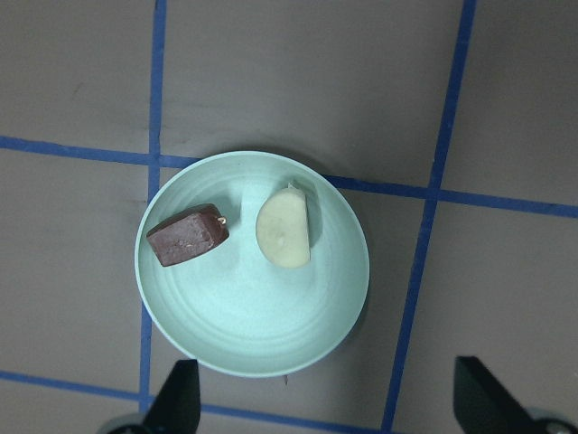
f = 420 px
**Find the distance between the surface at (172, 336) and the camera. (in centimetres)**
37.0

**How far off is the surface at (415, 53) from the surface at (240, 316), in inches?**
10.6

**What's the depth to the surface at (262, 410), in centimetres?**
41.2

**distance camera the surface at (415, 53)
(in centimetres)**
32.8

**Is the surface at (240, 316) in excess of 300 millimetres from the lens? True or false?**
true

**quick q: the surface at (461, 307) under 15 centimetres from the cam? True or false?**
false

